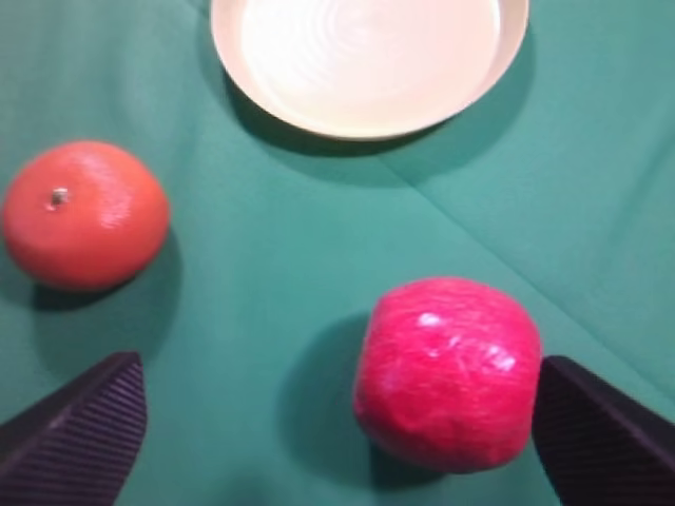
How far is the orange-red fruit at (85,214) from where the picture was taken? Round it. 0.24 meters.
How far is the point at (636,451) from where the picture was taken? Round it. 0.08 meters.
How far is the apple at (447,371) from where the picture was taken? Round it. 0.19 meters.
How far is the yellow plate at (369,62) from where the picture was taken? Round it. 0.31 meters.
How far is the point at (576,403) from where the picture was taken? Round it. 0.10 meters.
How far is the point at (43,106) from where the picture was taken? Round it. 0.32 meters.
